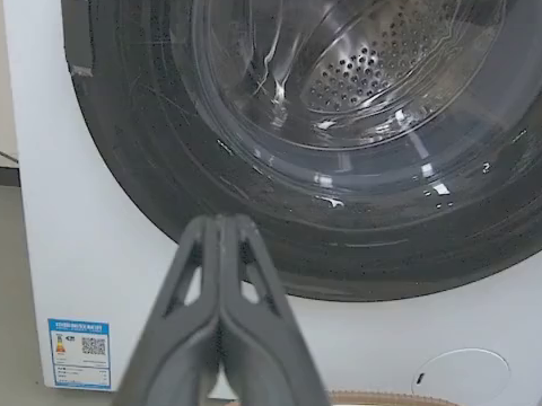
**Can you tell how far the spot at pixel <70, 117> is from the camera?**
Approximately 0.477 m.

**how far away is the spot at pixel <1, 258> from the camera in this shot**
Approximately 0.906 m.

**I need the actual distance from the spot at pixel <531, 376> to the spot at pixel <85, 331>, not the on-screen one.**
Approximately 0.526 m.

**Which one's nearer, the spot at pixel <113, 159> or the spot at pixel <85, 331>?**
The spot at pixel <113, 159>.

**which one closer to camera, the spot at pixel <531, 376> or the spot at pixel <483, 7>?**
The spot at pixel <483, 7>.

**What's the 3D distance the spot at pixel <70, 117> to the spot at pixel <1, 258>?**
Approximately 0.540 m.

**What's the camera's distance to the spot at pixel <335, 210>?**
Approximately 0.536 m.

